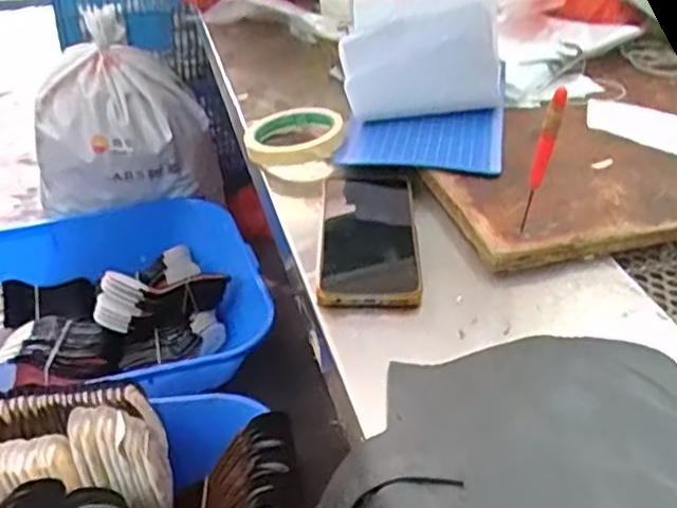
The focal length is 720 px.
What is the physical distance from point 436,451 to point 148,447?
0.69 meters

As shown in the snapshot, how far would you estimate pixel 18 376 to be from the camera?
1296 millimetres

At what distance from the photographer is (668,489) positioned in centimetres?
38.1

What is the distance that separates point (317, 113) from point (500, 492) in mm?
415

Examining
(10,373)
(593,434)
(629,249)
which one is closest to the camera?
(593,434)

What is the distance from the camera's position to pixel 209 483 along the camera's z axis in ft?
3.28

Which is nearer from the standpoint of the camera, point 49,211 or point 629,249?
point 629,249

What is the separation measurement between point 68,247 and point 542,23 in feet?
3.65

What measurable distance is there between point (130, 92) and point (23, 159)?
86.7 centimetres

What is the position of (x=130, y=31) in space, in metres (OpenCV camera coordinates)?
(-0.449, -0.480, 1.554)

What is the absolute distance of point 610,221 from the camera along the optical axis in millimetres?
565

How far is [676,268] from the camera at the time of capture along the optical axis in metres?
0.58

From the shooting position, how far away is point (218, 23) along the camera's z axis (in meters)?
0.91

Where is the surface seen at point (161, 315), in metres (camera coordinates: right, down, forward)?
(-0.349, 0.122, 1.417)

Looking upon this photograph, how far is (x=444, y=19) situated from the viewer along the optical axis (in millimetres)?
637

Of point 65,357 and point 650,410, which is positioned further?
point 65,357

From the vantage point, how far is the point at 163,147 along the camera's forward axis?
1487 millimetres

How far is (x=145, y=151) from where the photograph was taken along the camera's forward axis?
1472mm

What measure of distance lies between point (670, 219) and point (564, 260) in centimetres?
10.0

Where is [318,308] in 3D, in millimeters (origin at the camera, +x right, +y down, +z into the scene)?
(-14, 38, 503)

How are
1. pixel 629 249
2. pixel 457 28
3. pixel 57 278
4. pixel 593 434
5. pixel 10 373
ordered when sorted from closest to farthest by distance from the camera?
pixel 593 434
pixel 629 249
pixel 457 28
pixel 10 373
pixel 57 278

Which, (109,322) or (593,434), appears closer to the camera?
(593,434)

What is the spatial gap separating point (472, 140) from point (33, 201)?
1522 mm
